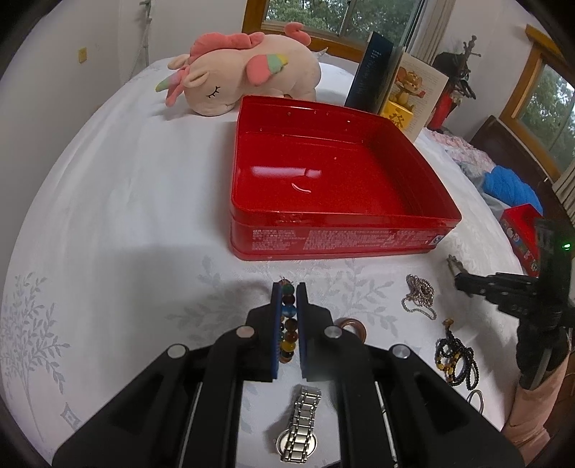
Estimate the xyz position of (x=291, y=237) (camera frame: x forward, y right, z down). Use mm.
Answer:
(175, 3, 1)

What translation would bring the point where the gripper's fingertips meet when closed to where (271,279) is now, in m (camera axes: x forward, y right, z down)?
(0.062, -0.014, 0.003)

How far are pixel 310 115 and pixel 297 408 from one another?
36.6cm

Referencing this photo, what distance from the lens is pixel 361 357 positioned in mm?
63

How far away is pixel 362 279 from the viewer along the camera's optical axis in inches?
8.21

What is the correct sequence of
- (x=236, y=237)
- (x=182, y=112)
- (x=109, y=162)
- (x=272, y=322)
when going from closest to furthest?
1. (x=272, y=322)
2. (x=236, y=237)
3. (x=109, y=162)
4. (x=182, y=112)

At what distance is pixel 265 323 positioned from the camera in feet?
0.283

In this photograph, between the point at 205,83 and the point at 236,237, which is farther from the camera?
the point at 205,83

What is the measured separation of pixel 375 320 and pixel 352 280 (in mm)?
46

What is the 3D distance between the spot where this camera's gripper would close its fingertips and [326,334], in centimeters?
5.7

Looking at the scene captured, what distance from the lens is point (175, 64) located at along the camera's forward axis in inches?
10.25

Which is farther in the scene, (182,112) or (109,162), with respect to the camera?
(182,112)

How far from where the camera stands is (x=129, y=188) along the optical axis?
22.2 cm

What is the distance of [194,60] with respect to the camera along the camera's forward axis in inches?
9.64

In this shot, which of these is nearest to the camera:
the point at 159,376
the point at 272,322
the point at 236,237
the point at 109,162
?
the point at 159,376

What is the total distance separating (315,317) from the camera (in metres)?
0.088

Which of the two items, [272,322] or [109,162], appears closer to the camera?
[272,322]

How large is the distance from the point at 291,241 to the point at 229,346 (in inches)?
4.66

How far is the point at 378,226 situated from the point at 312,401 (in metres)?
0.153

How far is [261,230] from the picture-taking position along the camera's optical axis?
0.163m

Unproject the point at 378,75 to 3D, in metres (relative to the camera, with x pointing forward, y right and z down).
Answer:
(0.320, 0.176, -0.316)

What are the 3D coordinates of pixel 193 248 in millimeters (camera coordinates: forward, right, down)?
(196, -89, 11)

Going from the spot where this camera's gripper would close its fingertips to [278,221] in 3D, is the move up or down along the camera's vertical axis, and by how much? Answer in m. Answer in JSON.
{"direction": "up", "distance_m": 0.046}

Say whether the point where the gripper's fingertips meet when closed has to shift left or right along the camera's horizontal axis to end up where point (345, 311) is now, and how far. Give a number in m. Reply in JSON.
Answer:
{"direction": "right", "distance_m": 0.052}

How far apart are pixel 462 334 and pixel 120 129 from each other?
2.074 feet

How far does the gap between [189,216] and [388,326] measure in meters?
0.228

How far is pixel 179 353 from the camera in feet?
0.207
